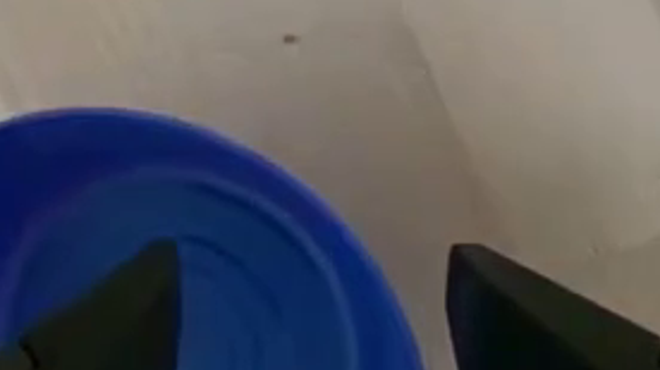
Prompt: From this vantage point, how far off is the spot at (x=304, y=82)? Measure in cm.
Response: 17.3 centimeters

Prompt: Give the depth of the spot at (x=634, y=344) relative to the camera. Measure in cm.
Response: 7.8 centimeters

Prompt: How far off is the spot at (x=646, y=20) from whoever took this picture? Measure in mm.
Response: 166 millimeters

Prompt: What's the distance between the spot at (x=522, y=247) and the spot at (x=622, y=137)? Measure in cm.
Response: 3.1 centimeters

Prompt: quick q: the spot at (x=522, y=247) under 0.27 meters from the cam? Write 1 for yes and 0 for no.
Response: 1

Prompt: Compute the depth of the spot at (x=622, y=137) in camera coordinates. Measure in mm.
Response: 170 millimeters

